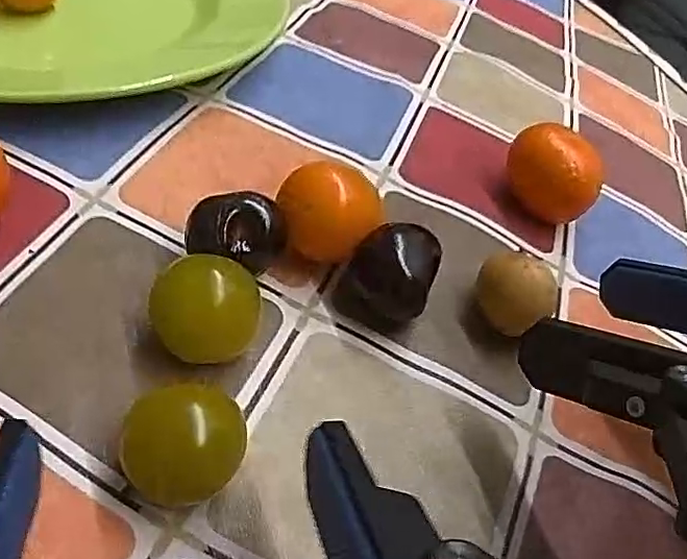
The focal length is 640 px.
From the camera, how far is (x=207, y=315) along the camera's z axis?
0.152 m

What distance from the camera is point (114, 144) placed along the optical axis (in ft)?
0.702

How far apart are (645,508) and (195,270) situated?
15.3 cm

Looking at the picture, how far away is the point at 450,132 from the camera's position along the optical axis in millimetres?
280

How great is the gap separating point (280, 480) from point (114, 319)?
6.3 centimetres

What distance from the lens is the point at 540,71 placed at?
0.363m

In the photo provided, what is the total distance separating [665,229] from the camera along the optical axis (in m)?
0.284

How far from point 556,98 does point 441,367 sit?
0.222 meters

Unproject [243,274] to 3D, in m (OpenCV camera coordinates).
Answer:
(-0.025, -0.001, 0.161)

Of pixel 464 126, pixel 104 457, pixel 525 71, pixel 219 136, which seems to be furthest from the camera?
pixel 525 71

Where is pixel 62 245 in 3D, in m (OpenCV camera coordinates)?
(-0.083, -0.010, 0.178)

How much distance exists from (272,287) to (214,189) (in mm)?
46

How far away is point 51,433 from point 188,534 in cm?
4.1

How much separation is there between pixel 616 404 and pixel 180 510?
0.105 meters

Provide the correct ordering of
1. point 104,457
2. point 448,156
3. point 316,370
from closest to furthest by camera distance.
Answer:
1. point 104,457
2. point 316,370
3. point 448,156

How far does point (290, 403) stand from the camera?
0.543 ft

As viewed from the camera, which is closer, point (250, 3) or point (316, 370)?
point (316, 370)

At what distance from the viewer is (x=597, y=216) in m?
0.272

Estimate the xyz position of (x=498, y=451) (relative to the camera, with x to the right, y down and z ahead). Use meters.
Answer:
(0.046, 0.047, 0.174)

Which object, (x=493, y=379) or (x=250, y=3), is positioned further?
(x=250, y=3)

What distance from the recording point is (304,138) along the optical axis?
0.246 metres

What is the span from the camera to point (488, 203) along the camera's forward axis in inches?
9.87
